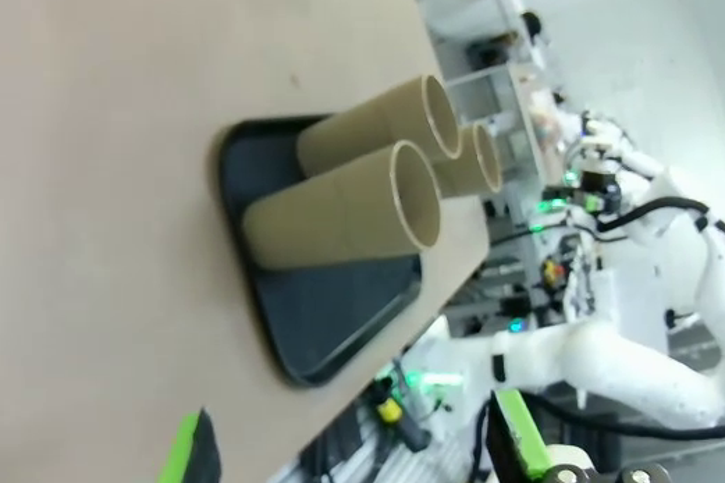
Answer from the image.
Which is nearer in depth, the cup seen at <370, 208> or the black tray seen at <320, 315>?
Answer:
The cup is closer.
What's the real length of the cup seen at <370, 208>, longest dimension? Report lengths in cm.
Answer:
I'd guess 16.6 centimeters.
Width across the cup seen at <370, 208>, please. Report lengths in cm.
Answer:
Maybe 7.2 centimeters.
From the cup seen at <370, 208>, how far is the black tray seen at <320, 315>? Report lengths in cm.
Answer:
Somewhere around 19.2 centimeters.
